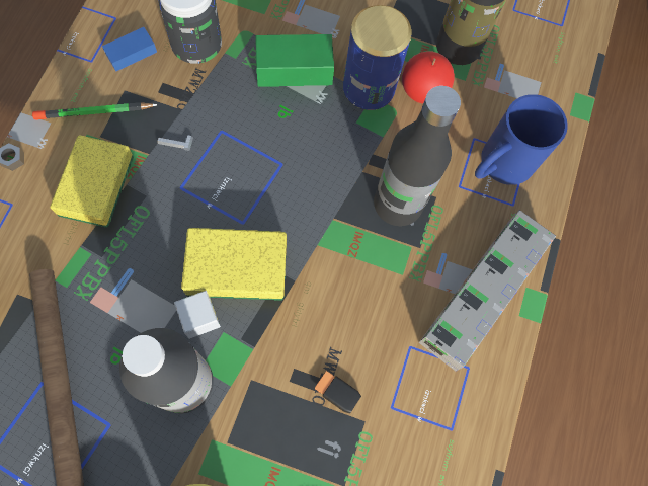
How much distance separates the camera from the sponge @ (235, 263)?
About 27.3 inches.
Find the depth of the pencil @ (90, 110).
About 30.2 inches.
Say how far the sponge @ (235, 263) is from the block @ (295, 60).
About 10.3 inches.
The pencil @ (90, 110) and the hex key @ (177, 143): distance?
About 4.5 inches.
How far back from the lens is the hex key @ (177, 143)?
About 30.0 inches.
